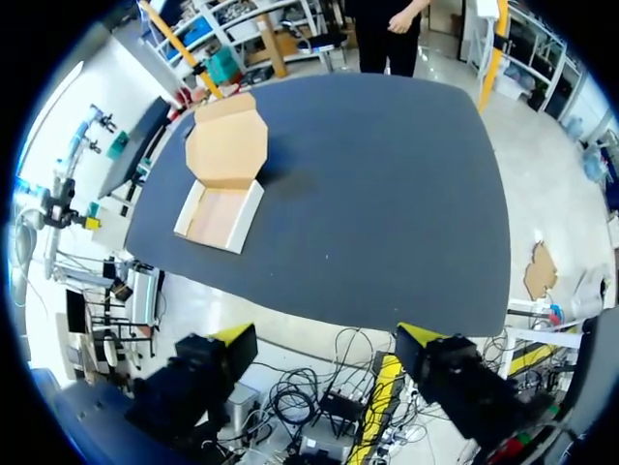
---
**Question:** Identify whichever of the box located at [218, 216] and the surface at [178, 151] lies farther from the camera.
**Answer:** The surface at [178, 151]

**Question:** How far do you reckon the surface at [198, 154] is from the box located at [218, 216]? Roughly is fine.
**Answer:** 161 mm

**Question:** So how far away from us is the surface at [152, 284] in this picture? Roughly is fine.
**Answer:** 1257 mm

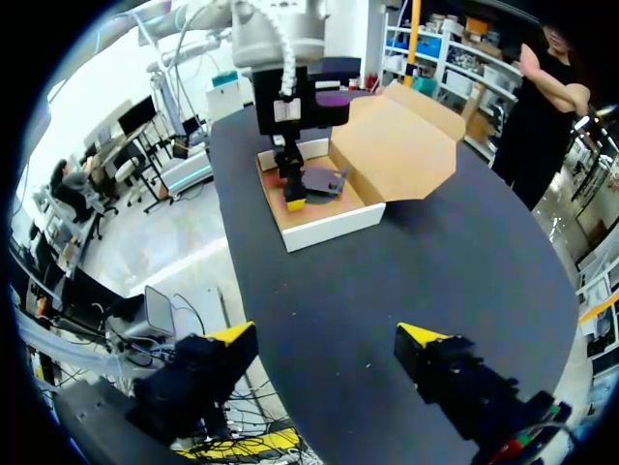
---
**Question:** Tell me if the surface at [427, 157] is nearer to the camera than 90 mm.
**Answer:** No

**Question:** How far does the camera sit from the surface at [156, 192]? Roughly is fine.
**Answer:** 1523 mm

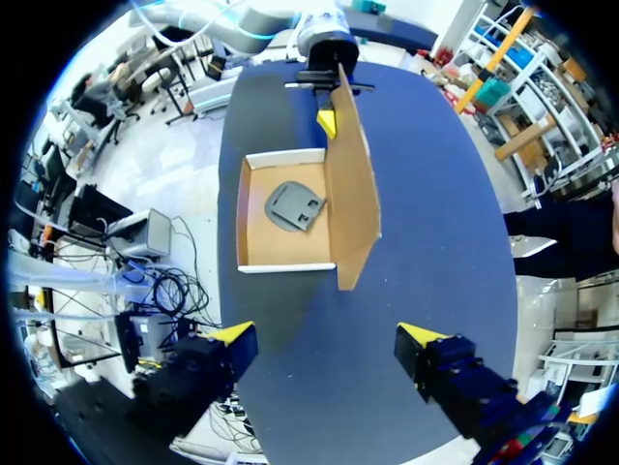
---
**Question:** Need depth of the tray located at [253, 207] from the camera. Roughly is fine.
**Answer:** 332 mm

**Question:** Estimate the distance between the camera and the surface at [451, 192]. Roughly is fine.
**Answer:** 388 mm

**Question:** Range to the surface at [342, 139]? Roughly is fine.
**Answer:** 204 mm

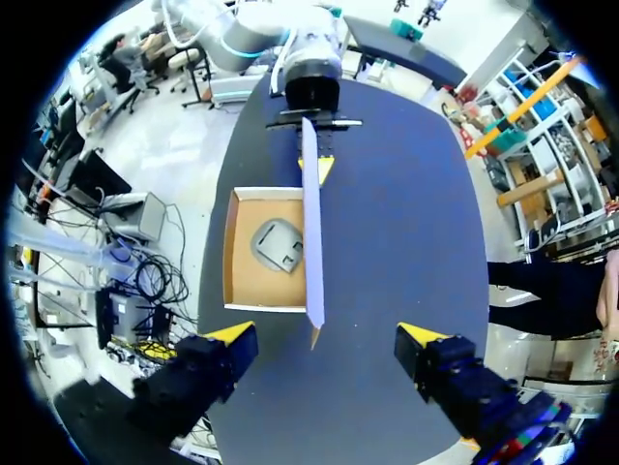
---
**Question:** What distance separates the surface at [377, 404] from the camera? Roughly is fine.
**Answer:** 313 mm

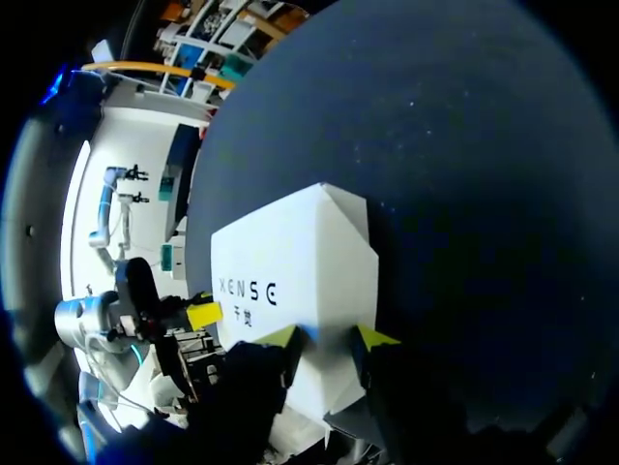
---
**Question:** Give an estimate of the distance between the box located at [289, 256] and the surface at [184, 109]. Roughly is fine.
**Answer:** 3679 mm

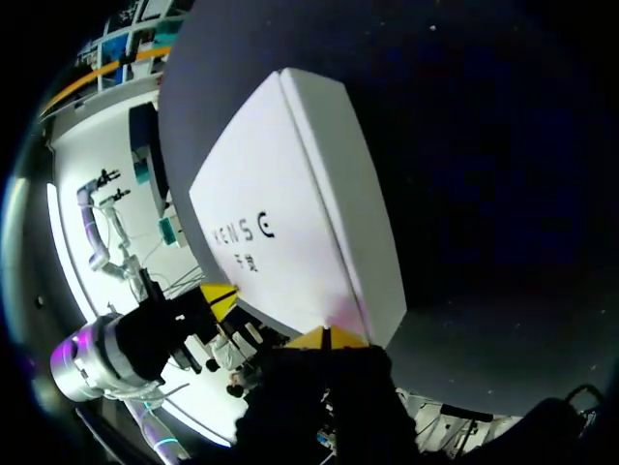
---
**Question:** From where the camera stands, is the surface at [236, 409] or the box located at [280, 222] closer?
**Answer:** The box located at [280, 222]

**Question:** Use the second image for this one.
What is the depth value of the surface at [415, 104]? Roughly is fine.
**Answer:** 246 mm

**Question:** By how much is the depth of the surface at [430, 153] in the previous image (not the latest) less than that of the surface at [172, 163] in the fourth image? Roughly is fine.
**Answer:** 961 mm

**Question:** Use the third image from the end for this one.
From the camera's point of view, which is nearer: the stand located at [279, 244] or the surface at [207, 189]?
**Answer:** The stand located at [279, 244]

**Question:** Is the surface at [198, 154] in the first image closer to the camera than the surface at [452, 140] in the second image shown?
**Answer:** No

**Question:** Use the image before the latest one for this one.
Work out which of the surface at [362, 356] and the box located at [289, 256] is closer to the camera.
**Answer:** The surface at [362, 356]

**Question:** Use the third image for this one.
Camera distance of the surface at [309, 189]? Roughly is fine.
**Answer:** 333 mm

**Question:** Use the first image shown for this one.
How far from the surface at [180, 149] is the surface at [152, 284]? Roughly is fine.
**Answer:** 1326 mm

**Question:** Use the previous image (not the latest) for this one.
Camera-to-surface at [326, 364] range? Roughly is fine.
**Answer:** 100 mm

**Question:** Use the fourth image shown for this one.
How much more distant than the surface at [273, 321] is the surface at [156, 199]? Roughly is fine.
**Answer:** 478 mm

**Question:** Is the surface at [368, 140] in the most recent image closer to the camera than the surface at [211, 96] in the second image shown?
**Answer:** Yes

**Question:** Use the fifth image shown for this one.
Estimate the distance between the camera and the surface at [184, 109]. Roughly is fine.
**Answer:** 2066 mm

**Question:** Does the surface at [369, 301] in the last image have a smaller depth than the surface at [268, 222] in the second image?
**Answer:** Yes

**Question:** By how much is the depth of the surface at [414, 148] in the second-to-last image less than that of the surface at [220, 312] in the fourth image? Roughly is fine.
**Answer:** 193 mm

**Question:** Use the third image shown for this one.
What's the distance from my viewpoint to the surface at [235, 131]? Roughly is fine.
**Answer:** 367 mm

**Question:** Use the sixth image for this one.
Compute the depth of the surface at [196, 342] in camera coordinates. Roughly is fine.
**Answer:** 2539 mm

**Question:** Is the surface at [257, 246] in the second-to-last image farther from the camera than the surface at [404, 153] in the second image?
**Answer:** No

